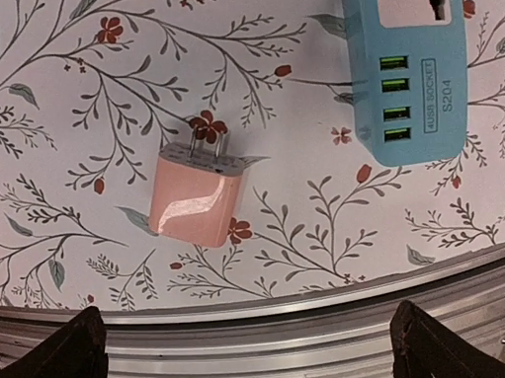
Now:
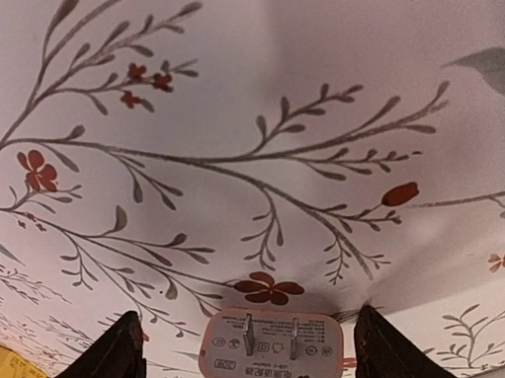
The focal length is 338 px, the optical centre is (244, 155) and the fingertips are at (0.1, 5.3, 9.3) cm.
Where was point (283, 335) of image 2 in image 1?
[210, 155]
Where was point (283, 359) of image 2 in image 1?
[208, 162]
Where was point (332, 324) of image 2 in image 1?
[239, 161]
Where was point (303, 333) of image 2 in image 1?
[221, 158]
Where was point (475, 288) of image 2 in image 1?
[326, 157]
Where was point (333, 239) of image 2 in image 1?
[249, 91]
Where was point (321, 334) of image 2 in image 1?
[232, 161]
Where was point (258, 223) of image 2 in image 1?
[216, 74]
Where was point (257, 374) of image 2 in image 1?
[193, 163]
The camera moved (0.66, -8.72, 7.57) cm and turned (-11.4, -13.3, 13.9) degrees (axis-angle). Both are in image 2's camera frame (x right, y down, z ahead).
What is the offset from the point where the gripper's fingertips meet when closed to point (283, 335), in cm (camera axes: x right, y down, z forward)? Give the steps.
Same point in image 1: (210, 155)
Lens distortion: too large to triangulate
Estimated depth ≈ 9.1 cm
Right of the camera ≈ 1.2 cm
Down from the camera ≈ 5.4 cm
Offset = (right, down, depth) − fingertips = (1.2, 5.4, 9.1) − (0.1, 5.3, 9.3) = (1.1, 0.1, -0.2) cm
Between the fingers? yes
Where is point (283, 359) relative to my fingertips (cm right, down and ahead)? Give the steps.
Same point in image 1: (208, 162)
Lens distortion: too large to triangulate
Estimated depth ≈ 8.4 cm
Right of the camera ≈ 1.1 cm
Down from the camera ≈ 5.8 cm
Offset = (right, down, depth) − fingertips = (1.1, 5.8, 8.4) − (0.1, 5.3, 9.3) = (1.0, 0.5, -0.9) cm
Between the fingers? yes
